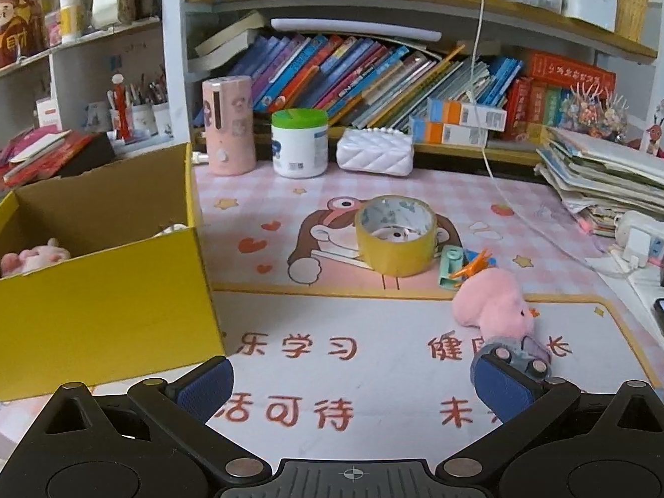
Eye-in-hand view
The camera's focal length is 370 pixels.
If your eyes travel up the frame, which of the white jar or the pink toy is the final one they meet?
the white jar
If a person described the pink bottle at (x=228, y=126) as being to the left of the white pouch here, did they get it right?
yes
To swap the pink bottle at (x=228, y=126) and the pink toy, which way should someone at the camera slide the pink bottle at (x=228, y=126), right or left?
left
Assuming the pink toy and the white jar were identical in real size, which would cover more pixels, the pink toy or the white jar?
the pink toy
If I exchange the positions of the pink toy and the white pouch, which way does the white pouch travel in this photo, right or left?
left
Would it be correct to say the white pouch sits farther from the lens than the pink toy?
yes
